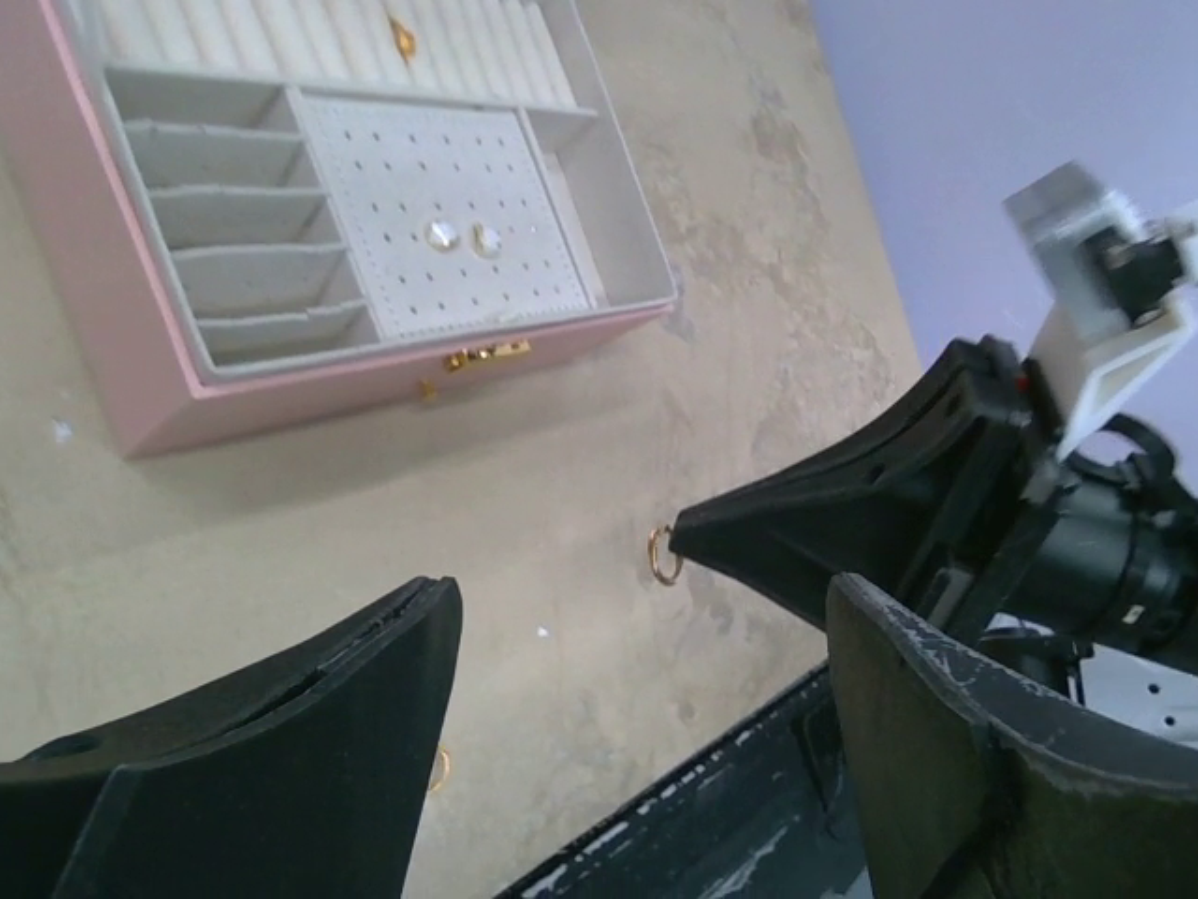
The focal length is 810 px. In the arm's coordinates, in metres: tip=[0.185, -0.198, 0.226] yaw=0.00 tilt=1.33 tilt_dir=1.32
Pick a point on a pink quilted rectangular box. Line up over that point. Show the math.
Pink quilted rectangular box: pixel (330, 188)
Spot straight below the gripper: (232, 686)
Gap right in the picture ≈ -0.027 m (as if seen from straight overhead; perspective puts the point's pixel right of the landing spot)
Gap up in the picture ≈ 0.161 m
Picture right, in the arm's axes = (cos(yaw), sin(yaw)) = (cos(0.00), sin(0.00)) = (1.000, 0.000)
Picture up, in the arm's axes = (-sin(yaw), cos(yaw)) = (0.000, 1.000)
Move = gap right × picture right + gap up × picture up = -0.027 × (1.000, 0.000) + 0.161 × (0.000, 1.000) = (-0.027, 0.161) m
Target = tip + move = (0.185, -0.198) + (-0.027, 0.161) = (0.158, -0.037) m
Length of the move = √((-0.027)² + 0.161²) = 0.163 m
Lined up to begin with (within 0.02 m)? 0.163 ≥ 0.02, so no
